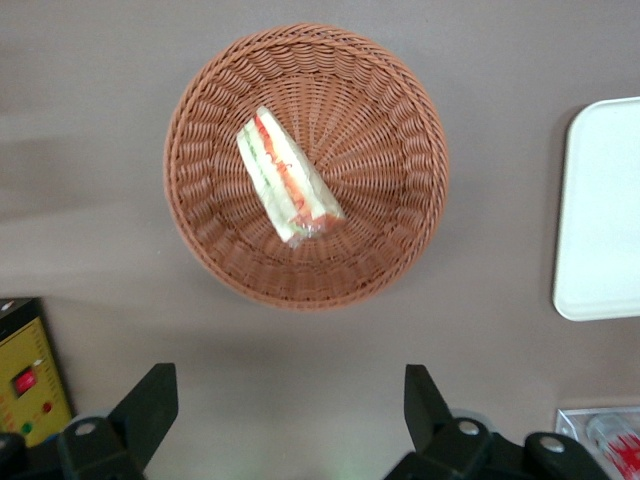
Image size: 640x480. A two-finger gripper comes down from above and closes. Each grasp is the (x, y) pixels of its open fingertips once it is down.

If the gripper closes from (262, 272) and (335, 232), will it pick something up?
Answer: No

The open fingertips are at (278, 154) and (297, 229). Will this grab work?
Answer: No

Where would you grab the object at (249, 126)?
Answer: [[258, 215], [319, 169]]

